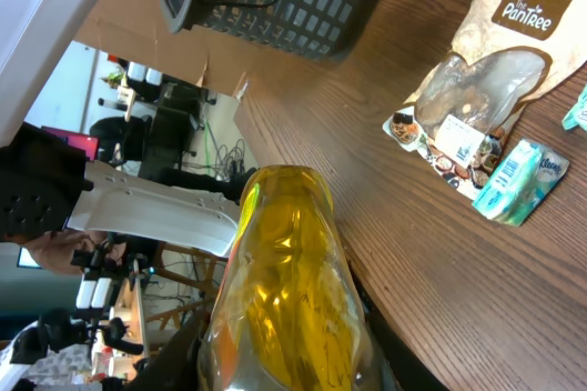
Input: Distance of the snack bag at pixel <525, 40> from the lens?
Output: Maybe 14 inches.
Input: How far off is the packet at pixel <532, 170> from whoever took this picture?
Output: The packet at pixel <532, 170> sits about 12 inches away.
